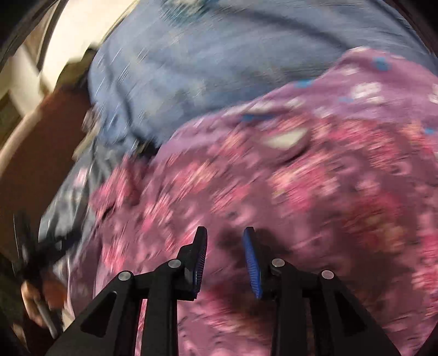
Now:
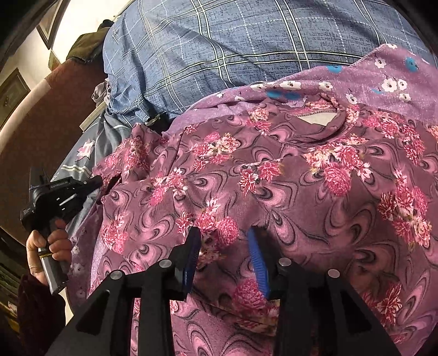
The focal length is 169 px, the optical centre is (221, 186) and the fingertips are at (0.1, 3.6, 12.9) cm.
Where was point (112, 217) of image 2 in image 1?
[111, 242]
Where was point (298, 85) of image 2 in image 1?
[266, 108]
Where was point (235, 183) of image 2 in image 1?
[211, 207]
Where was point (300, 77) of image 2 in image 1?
[273, 97]
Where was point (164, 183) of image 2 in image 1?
[153, 211]
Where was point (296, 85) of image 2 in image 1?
[264, 109]
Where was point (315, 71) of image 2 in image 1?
[285, 89]
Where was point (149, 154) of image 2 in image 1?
[139, 183]
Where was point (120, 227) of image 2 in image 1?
[118, 252]
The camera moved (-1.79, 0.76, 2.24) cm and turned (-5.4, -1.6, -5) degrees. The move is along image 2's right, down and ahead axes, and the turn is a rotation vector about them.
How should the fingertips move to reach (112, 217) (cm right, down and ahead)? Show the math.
Same point in image 1: (111, 242)
Lens distortion: too large to triangulate
Depth ≈ 17.5 cm
Right of the camera ≈ -13.5 cm
Down from the camera ≈ 3.7 cm
From the fingertips = (right, down, depth) − fingertips = (-13.5, 3.7, 17.5) − (0.1, 3.6, 12.9) = (-13.6, 0.1, 4.6) cm
Would closing now pinch that exact spot? no
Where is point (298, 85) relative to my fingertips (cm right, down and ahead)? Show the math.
Same point in image 1: (266, 108)
Lens distortion: too large to triangulate
Depth ≈ 17.9 cm
Right of the camera ≈ 10.3 cm
Down from the camera ≈ -13.6 cm
From the fingertips = (right, down, depth) − fingertips = (10.3, -13.6, 17.9) − (0.1, 3.6, 12.9) = (10.2, -17.2, 5.0) cm
Would closing now pinch that exact spot? no
